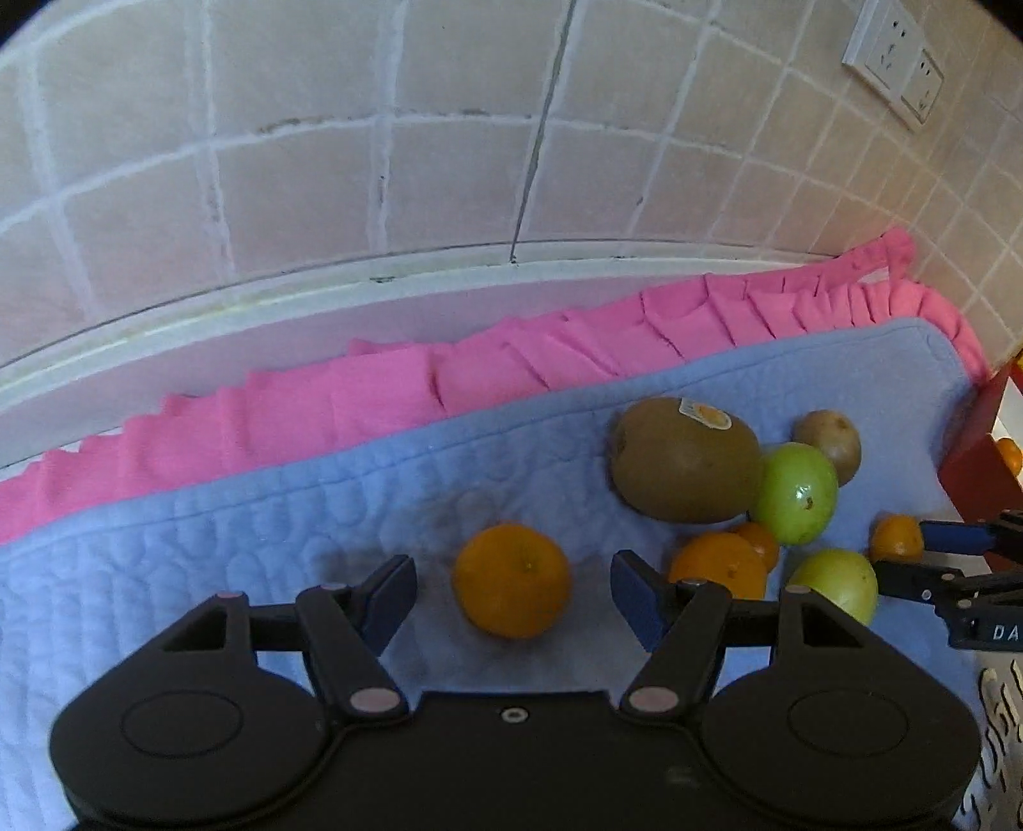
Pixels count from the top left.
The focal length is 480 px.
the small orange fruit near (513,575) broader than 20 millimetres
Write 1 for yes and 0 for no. 1
